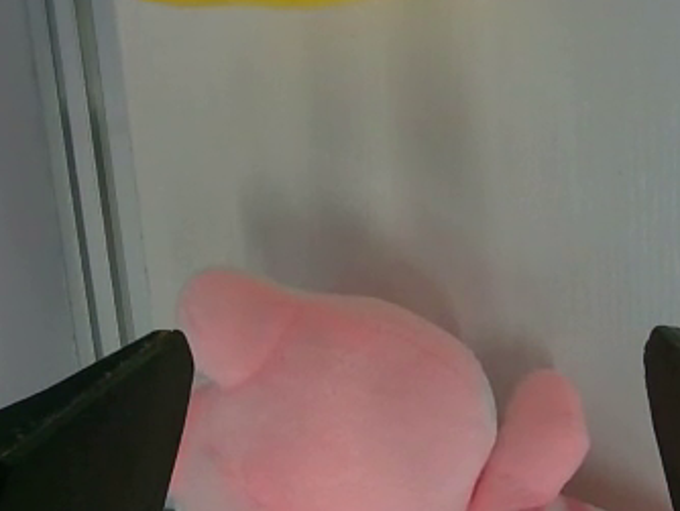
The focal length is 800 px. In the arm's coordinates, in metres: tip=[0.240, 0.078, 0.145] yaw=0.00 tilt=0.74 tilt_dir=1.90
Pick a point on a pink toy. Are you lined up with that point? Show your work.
Pink toy: at (347, 479)
Where the gripper would land if lowered straight down: (527, 237)
Error right in the picture ≈ -0.036 m
Error up in the picture ≈ -0.056 m
Picture right, in the arm's axes = (cos(yaw), sin(yaw)) = (cos(0.00), sin(0.00)) = (1.000, 0.000)
Picture up, in the arm's axes = (-sin(yaw), cos(yaw)) = (0.000, 1.000)
Move = error right * picture right + error up * picture up = -0.036 * (1.000, 0.000) + (-0.056) * (0.000, 1.000) = (-0.036, -0.056) m
Goal = tip + move = (0.240, 0.078) + (-0.036, -0.056) = (0.204, 0.022) m
Length of the move = sqrt((-0.036)^2 + (-0.056)^2) = 0.067 m
Lined up (within 0.02 m)? 0.067 >= 0.02, so no
